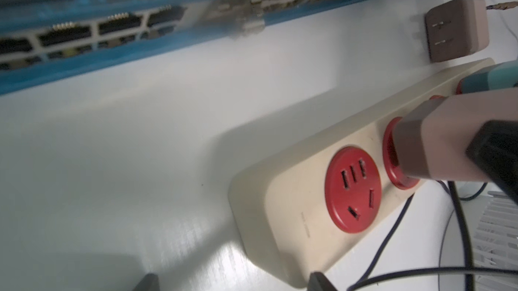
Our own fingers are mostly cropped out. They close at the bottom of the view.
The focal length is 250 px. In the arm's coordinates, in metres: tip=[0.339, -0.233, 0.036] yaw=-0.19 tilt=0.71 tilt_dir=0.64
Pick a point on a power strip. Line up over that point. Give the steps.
Power strip: at (296, 240)
Where the gripper would land: (211, 262)
Offset right in the picture ≈ 0.023 m
Offset up in the picture ≈ 0.015 m
Picture right, in the arm's axes = (cos(yaw), sin(yaw)) = (cos(-0.19), sin(-0.19)) = (0.982, -0.189)
Picture up, in the arm's axes = (-sin(yaw), cos(yaw)) = (0.189, 0.982)
Move = offset right × picture right + offset up × picture up = 0.023 × (0.982, -0.189) + 0.015 × (0.189, 0.982) = (0.025, 0.010) m
Goal = tip + move = (0.339, -0.233) + (0.025, 0.010) = (0.364, -0.223) m
Distance to move = √(0.025² + 0.010²) = 0.027 m
Lined up before moving (within 0.02 m)? 0.027 ≥ 0.02, so no
